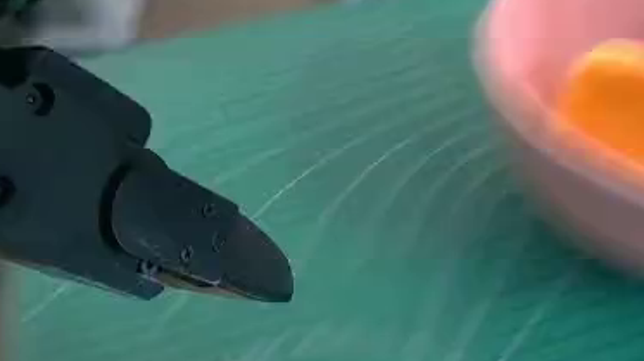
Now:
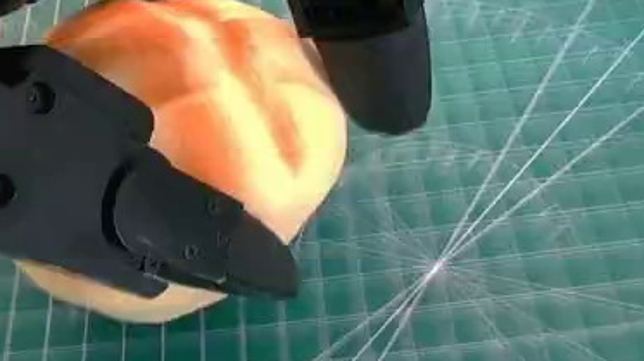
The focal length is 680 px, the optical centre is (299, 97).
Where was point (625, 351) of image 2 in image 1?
out of view
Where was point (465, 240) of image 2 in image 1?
out of view
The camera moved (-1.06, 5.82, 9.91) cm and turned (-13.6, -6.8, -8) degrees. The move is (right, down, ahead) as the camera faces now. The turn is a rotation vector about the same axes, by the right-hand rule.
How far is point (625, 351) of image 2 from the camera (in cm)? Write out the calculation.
Match in image 1: out of view, so can't triangulate
Estimated depth ≈ 16.6 cm
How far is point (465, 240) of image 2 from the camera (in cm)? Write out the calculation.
Match in image 1: out of view, so can't triangulate
Estimated depth ≈ 18.5 cm
